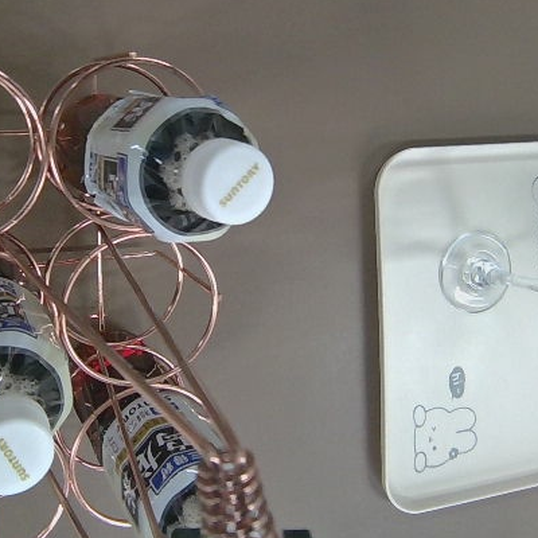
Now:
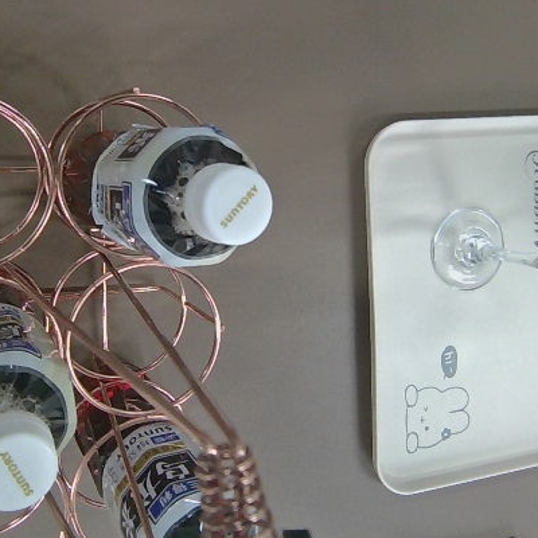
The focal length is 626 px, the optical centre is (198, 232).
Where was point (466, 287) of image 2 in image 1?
[473, 309]
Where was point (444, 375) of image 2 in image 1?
[452, 396]
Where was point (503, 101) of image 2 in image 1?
[511, 127]
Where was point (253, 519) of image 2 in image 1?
moved
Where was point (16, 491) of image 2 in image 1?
moved
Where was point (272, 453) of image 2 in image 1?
[283, 472]
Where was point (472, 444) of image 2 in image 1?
[479, 463]
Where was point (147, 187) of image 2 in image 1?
moved
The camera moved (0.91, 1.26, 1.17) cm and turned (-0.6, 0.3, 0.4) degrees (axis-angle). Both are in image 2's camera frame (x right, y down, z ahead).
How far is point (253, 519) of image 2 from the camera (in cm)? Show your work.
Match in image 1: it moved, so can't triangulate
Depth by eye ≈ 13.8 cm
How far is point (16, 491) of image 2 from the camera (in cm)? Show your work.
Match in image 1: it moved, so can't triangulate
Depth by eye ≈ 21.8 cm
